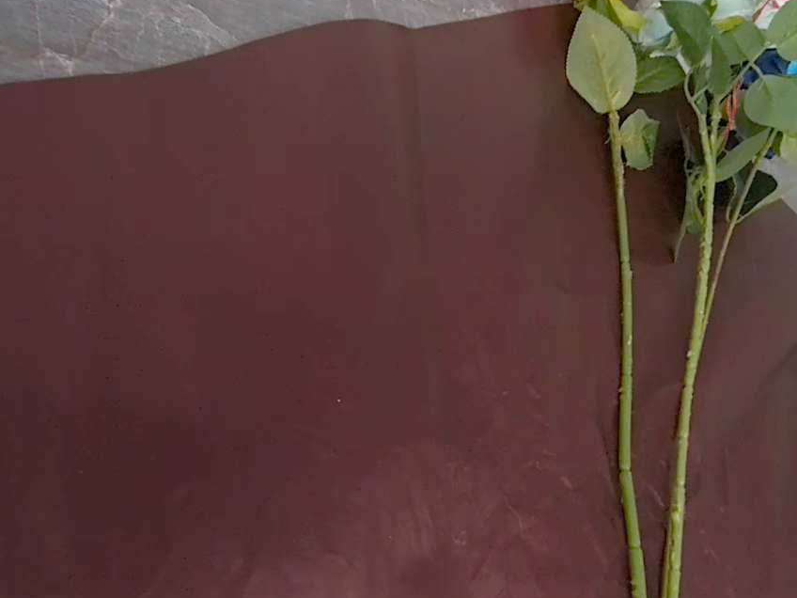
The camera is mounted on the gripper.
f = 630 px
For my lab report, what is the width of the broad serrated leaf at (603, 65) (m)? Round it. 0.04 m
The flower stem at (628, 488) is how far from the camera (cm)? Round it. 30 cm
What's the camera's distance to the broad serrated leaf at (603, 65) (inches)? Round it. 15 in
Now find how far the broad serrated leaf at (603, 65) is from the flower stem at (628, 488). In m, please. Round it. 0.24 m
